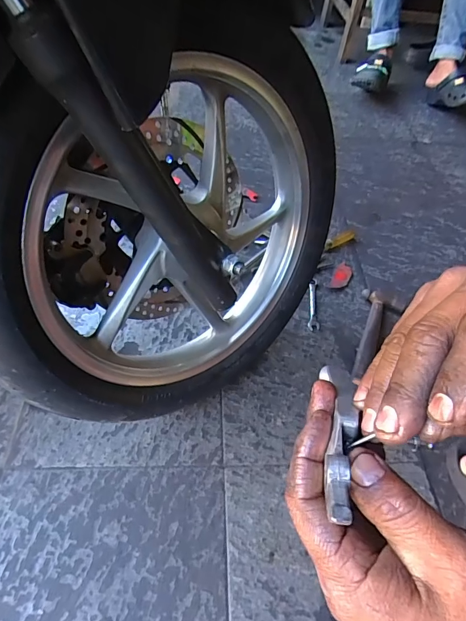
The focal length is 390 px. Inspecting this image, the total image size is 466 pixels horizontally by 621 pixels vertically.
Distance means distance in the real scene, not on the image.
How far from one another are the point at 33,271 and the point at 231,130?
0.914 meters

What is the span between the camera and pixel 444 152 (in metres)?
1.136

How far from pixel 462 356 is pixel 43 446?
555 millimetres

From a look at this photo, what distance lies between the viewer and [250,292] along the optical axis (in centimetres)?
61.2

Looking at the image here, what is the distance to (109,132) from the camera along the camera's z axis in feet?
0.915

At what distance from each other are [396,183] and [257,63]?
0.691m

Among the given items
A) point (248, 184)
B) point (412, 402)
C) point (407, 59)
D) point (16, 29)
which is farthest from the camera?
point (407, 59)

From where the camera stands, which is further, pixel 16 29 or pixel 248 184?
pixel 248 184

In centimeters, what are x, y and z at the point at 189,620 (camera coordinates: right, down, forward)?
(-5.0, 35.7, 43.8)

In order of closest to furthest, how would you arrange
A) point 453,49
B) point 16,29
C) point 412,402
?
point 412,402 → point 16,29 → point 453,49

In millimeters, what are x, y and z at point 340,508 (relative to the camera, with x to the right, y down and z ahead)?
(43, 80, 154)

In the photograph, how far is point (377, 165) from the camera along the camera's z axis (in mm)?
1061

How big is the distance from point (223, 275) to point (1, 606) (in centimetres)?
45.2

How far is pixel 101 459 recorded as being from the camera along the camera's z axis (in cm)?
53.7

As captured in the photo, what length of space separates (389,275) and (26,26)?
73.2cm

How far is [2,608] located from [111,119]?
529mm

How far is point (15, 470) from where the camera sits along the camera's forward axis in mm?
519

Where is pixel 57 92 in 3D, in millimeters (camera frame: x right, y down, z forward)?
(-117, -145, 258)

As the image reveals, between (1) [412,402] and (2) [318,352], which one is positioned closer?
(1) [412,402]

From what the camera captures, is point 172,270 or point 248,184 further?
point 248,184

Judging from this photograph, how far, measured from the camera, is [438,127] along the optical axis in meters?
1.220

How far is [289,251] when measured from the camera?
0.568 meters

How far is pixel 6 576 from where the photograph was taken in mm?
449
